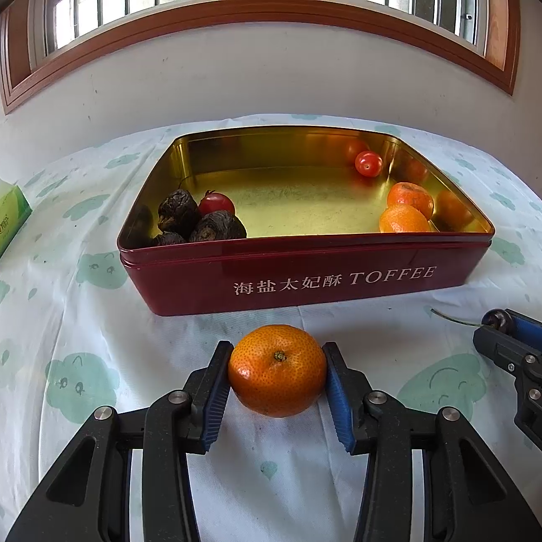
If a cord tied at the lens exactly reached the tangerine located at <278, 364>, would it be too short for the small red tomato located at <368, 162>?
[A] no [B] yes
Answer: B
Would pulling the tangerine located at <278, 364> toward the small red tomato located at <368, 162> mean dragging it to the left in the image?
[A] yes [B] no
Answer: B
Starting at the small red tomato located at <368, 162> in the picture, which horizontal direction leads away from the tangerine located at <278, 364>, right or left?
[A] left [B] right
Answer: B
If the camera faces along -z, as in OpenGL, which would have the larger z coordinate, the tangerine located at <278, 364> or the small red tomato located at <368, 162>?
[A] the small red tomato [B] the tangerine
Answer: B
